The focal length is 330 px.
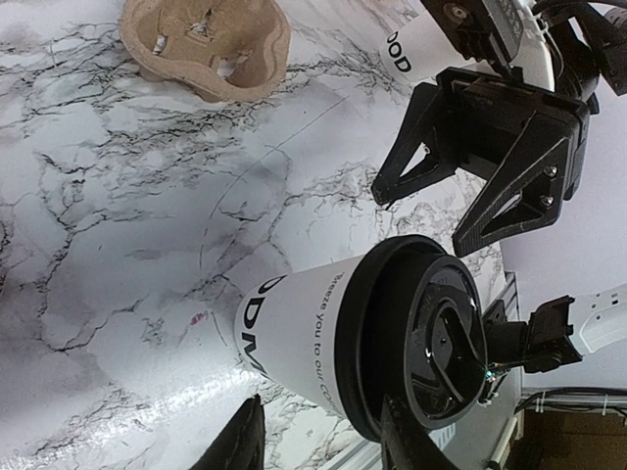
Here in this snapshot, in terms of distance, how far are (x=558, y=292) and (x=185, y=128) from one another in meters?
0.664

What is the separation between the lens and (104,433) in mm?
128

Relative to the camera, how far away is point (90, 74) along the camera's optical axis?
0.144 meters

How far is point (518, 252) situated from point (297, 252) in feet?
1.737

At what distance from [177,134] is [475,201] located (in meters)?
0.169

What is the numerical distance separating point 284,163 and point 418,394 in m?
0.180

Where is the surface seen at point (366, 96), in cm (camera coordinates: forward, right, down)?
(31.4, 4.8, -14.8)

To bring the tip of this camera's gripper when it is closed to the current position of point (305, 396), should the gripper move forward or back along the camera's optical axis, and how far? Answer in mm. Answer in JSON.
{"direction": "forward", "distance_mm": 40}

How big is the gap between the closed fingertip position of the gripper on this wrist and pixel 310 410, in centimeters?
14.2

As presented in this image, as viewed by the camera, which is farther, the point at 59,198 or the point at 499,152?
the point at 499,152

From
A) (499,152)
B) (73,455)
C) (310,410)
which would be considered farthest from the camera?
(310,410)

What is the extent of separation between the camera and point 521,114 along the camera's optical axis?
0.141 m

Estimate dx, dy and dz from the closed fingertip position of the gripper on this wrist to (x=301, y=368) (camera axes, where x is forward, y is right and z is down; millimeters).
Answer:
(29, -8, -4)

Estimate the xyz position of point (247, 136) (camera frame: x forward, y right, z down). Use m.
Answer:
(0.213, -0.049, -0.071)

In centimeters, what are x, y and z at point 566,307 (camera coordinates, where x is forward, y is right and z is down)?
(33.4, 31.4, 8.4)

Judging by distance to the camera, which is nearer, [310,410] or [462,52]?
[462,52]

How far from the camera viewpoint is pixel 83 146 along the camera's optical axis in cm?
14.1

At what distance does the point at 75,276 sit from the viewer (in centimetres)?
13.4

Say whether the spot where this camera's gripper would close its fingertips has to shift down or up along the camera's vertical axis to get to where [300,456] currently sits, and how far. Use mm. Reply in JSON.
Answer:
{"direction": "down", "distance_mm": 102}

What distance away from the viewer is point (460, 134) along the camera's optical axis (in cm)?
19.8

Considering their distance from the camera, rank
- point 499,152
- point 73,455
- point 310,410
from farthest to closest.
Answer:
point 310,410 > point 499,152 > point 73,455

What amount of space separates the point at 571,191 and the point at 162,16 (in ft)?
0.927

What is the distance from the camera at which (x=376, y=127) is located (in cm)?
31.5

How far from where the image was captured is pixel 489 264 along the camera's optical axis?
475mm

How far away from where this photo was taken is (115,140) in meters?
0.154

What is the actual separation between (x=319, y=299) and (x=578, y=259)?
60.1 cm

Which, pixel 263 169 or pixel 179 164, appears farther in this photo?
pixel 263 169
